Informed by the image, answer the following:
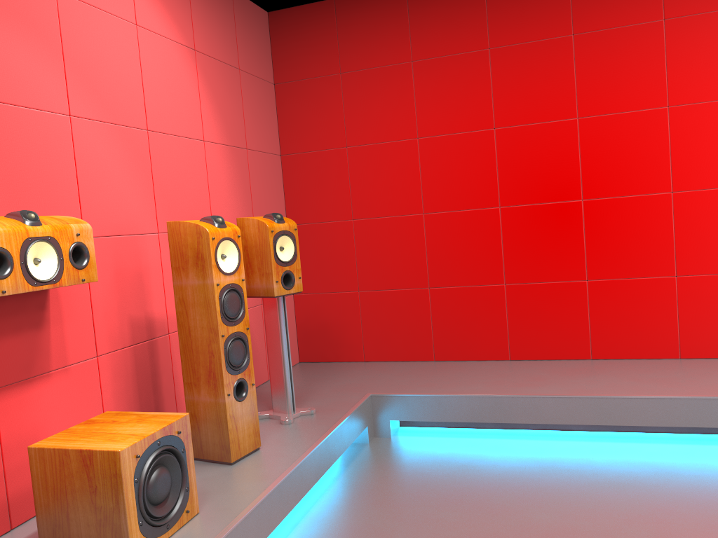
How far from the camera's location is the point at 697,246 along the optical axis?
12.0ft

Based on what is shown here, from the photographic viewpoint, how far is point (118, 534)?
6.07ft

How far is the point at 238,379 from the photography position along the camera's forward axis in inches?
105

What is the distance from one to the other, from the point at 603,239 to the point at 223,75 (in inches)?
98.9

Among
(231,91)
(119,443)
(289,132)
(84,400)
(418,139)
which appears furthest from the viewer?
(289,132)

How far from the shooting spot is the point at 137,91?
2948 mm

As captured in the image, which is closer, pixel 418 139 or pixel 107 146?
pixel 107 146

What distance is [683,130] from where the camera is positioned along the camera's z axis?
11.9 ft

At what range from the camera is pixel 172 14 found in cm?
326

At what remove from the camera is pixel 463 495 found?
2.71 metres

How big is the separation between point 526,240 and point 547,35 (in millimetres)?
1263

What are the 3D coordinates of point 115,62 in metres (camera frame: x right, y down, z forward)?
(-1.10, -0.93, 2.81)

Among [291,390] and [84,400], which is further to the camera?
[291,390]

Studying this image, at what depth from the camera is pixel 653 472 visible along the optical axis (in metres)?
2.78

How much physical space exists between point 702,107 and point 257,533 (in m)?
3.29

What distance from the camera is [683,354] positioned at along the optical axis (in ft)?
12.2

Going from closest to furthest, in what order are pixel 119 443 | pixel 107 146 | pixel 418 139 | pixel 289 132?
pixel 119 443
pixel 107 146
pixel 418 139
pixel 289 132

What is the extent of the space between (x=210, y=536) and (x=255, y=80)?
9.82ft

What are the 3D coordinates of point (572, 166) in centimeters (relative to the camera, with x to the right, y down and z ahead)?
(131, -63, 383)

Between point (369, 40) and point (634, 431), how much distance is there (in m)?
2.90

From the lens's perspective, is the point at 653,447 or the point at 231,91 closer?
the point at 653,447

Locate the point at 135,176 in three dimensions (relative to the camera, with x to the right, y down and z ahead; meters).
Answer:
(-1.04, -0.43, 2.90)

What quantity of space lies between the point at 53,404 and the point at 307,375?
1927 mm
